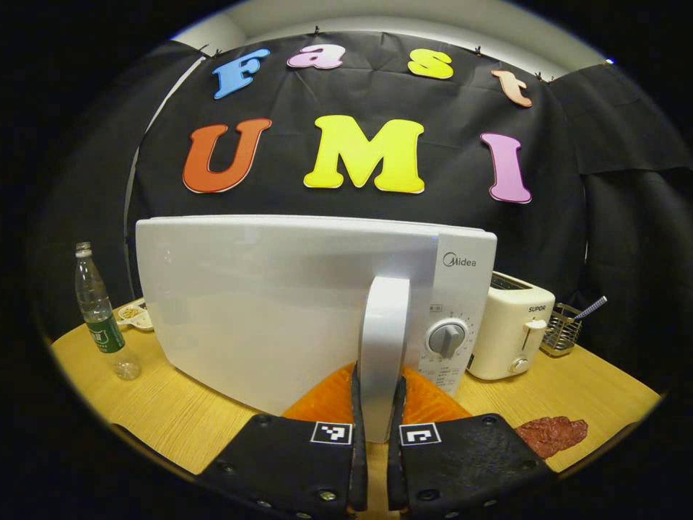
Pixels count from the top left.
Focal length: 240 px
the toaster at 510,336 distance to camera (cm):
22.5
the microwave oven at 459,289 depth (from camera) (cm):
18.0
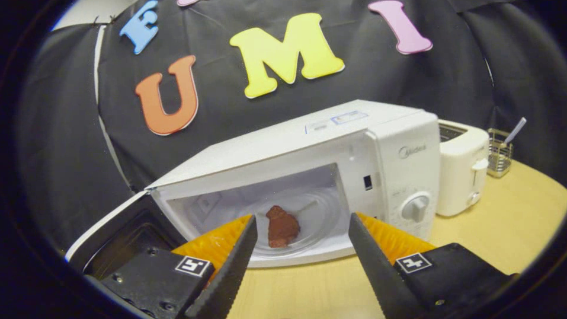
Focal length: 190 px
the point at 433,144 distance to camera (cm):
16.1
the microwave at 399,162 depth (from camera) (cm):
17.1
